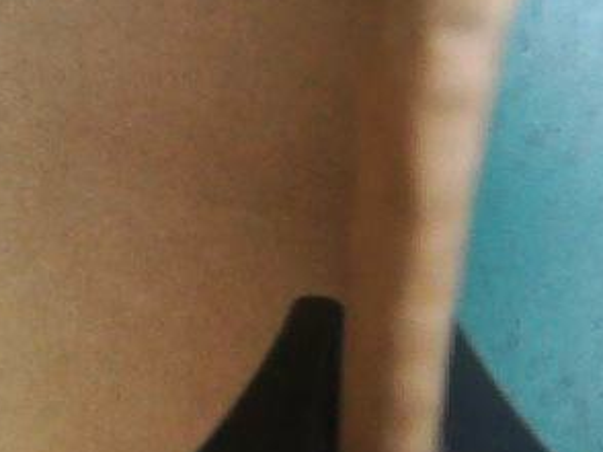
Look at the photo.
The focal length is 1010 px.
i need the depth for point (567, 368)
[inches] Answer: It's about 7.9 in away.
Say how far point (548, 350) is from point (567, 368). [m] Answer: Around 0.005 m.
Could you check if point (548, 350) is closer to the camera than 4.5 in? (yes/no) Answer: no
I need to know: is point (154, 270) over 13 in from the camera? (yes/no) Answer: no
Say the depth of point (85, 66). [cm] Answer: Roughly 16.7 cm.
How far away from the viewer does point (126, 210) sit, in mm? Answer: Estimated at 172 mm.
